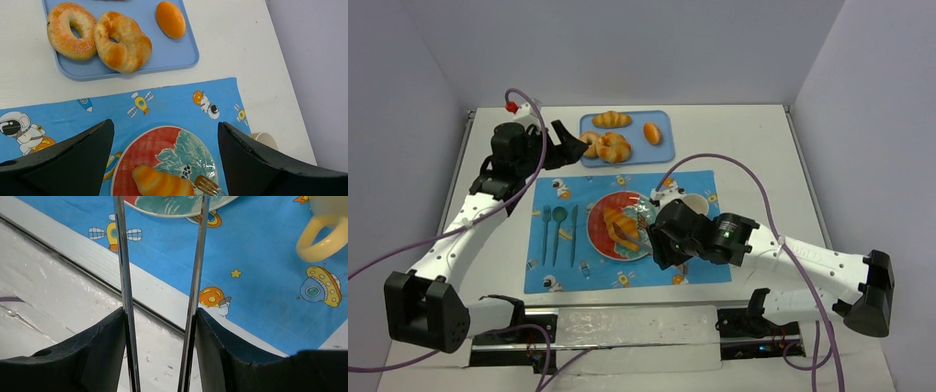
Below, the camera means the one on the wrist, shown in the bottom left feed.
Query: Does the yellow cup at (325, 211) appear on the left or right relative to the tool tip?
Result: right
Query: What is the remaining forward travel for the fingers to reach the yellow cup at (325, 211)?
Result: 89 mm
